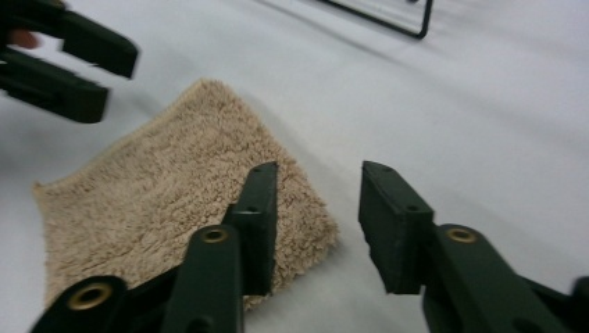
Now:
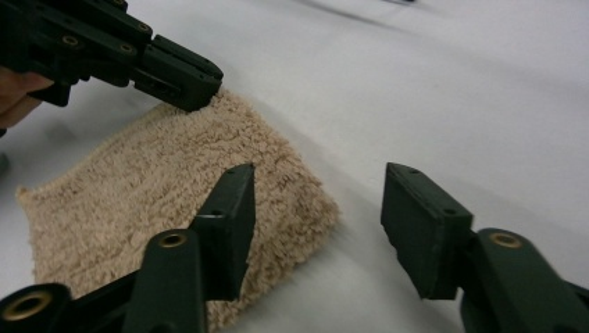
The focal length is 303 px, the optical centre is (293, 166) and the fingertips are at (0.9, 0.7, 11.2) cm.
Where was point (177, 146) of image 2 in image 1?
[189, 155]
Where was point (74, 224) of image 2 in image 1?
[86, 220]
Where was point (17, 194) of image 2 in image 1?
[31, 189]
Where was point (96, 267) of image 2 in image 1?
[107, 263]
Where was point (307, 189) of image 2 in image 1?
[311, 209]
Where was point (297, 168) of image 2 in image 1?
[304, 188]
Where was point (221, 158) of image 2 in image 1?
[230, 170]
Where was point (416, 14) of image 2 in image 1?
[421, 52]
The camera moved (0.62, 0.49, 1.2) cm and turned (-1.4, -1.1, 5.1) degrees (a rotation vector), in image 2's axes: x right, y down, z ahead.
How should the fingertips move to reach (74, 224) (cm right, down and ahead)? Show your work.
In image 1: (86, 220)
Lens distortion: small
Without the rotation = (86, 220) rotated by (1.4, 1.1, -5.1) degrees = (101, 229)
Disparity in x = 101 - 74 = 27 px
Pixels from centre = 101 - 293 = -192 px
Depth = (focal length * move right - pixels from centre * move ahead) / disparity = (303 * 0.62 - (-192) * 1.2) / 27 = (187.86 - (-230.4)) / 27 = 418.26 / 27 = 15.5 cm
Right of the camera ~ -11.4 cm
Down from the camera ~ 3.0 cm
Offset = (right, down, depth) - fingertips = (-11.4, 3.0, 15.5) - (0.9, 0.7, 11.2) = (-12.3, 2.3, 4.3) cm
Between the fingers? no
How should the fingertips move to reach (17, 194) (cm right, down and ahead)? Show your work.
In image 1: (31, 189)
Lens distortion: small
Without the rotation = (31, 189) rotated by (1.4, 1.1, -5.1) degrees = (44, 204)
Disparity in x = 44 - 17 = 27 px
Pixels from centre = 44 - 293 = -249 px
Depth = (focal length * move right - pixels from centre * move ahead) / disparity = (303 * 0.62 - (-249) * 1.2) / 27 = (187.86 - (-298.8)) / 27 = 486.66 / 27 = 18.0 cm
Right of the camera ~ -16.6 cm
Down from the camera ~ 1.7 cm
Offset = (right, down, depth) - fingertips = (-16.6, 1.7, 18.0) - (0.9, 0.7, 11.2) = (-17.5, 1.0, 6.8) cm
Between the fingers? no
